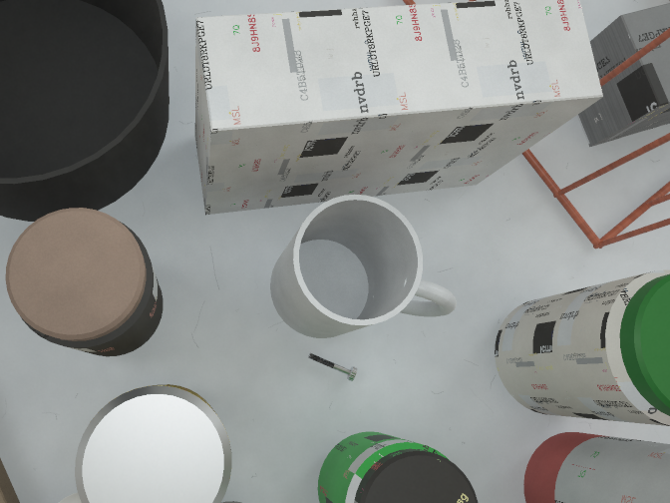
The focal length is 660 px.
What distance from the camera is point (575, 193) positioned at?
51.0cm

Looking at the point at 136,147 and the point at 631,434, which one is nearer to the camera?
the point at 136,147

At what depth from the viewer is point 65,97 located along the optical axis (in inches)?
17.28

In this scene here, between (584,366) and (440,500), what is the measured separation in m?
0.106

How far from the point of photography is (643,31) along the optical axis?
1.485 ft

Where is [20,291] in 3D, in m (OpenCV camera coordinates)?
(-0.138, 0.018, 0.282)

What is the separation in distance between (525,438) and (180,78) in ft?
1.145

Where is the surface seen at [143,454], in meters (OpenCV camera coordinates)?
(-0.091, 0.096, 0.308)

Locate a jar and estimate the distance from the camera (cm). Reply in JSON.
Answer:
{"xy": [630, 350], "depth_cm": 33.0}

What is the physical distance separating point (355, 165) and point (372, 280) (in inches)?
3.64

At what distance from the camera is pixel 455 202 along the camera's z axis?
488mm

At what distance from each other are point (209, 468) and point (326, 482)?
109 mm

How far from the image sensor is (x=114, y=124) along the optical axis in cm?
44.2

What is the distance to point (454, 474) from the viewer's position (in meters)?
0.344

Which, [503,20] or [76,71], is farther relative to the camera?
[76,71]

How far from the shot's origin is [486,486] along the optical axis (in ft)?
1.485

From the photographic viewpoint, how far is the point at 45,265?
0.286 meters

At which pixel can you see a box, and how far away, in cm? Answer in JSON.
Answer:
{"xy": [665, 73], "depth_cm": 45.0}

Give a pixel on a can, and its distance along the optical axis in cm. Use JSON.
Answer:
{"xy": [155, 450], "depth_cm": 31.0}
